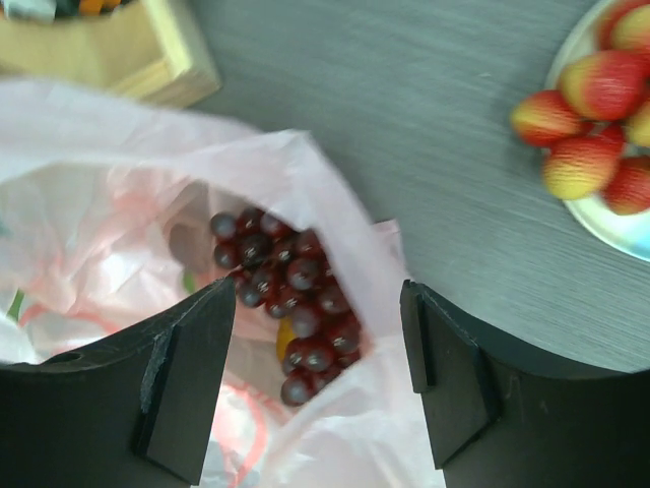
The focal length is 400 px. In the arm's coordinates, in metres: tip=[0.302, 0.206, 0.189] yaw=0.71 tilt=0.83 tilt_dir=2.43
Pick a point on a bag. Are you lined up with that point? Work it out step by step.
Bag: at (114, 185)
Spot straight below the gripper: (333, 277)
Error right in the picture ~ -0.143 m
Error up in the picture ~ 0.049 m
Picture right, in the arm's axes = (cos(yaw), sin(yaw)) = (cos(0.71), sin(0.71)) = (0.758, 0.652)
Picture up, in the arm's axes = (-sin(yaw), cos(yaw)) = (-0.652, 0.758)
Move = error right * picture right + error up * picture up = -0.143 * (0.758, 0.652) + 0.049 * (-0.652, 0.758) = (-0.140, -0.056) m
Target = tip + move = (0.302, 0.206) + (-0.140, -0.056) = (0.162, 0.150) m
Length of the move = sqrt((-0.140)**2 + (-0.056)**2) = 0.151 m
Lined up (within 0.02 m)? 0.151 >= 0.02, so no
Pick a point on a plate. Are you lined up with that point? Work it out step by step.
Plate: at (626, 233)
Spot straight below the gripper: (333, 277)
Error right in the picture ~ 0.191 m
Error up in the picture ~ 0.019 m
Picture right, in the arm's axes = (cos(yaw), sin(yaw)) = (cos(0.71), sin(0.71)) = (0.758, 0.652)
Picture up, in the arm's axes = (-sin(yaw), cos(yaw)) = (-0.652, 0.758)
Move = error right * picture right + error up * picture up = 0.191 * (0.758, 0.652) + 0.019 * (-0.652, 0.758) = (0.132, 0.139) m
Target = tip + move = (0.302, 0.206) + (0.132, 0.139) = (0.434, 0.345) m
Length of the move = sqrt(0.132**2 + 0.139**2) = 0.192 m
Lined up (within 0.02 m)? 0.192 >= 0.02, so no
